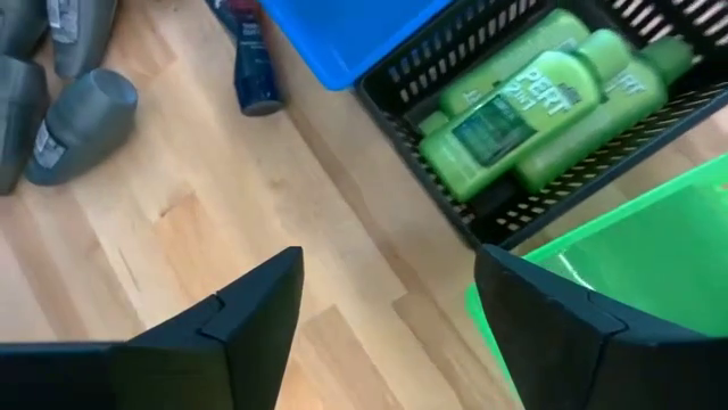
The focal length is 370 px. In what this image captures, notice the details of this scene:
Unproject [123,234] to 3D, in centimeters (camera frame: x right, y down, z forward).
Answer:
(-18.0, 2.2, 27.8)

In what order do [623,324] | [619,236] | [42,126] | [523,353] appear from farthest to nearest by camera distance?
[42,126] → [619,236] → [523,353] → [623,324]

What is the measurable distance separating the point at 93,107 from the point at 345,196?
177 mm

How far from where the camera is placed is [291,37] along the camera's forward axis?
0.630ft

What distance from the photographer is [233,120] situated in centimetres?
26.3

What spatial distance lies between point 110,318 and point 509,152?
0.298 metres

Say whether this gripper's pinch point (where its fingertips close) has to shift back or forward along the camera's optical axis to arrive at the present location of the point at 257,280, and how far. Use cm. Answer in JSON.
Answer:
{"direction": "back", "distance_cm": 2.8}

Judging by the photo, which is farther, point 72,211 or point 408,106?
point 72,211

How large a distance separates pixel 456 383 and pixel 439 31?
19.6 centimetres

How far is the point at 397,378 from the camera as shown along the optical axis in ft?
0.740

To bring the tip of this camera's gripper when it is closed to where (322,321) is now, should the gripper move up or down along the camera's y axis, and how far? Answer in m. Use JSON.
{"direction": "down", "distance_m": 0.057}

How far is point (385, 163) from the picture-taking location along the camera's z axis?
0.773 feet

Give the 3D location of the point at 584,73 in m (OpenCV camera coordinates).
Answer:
(0.098, -0.058, 0.163)

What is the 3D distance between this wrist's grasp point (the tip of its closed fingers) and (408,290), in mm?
124

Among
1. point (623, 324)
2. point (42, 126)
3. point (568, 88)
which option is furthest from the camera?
point (42, 126)

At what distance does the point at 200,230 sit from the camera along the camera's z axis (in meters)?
0.263

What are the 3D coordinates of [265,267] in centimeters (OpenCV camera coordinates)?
(-2.3, 1.5, 9.0)

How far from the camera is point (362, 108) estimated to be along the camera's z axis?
241 millimetres

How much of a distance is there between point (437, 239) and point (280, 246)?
4.06 inches

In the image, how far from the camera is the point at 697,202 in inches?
7.57

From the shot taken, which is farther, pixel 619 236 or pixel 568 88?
pixel 619 236

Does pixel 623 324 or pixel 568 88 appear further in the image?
pixel 568 88

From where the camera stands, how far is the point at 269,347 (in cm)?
7.8

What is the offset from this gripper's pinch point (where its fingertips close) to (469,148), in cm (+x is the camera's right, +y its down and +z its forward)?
(4.0, -4.5, 6.4)

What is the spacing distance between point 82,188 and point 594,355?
1.140 ft

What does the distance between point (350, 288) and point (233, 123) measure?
0.463ft

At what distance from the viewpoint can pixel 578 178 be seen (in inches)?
6.92
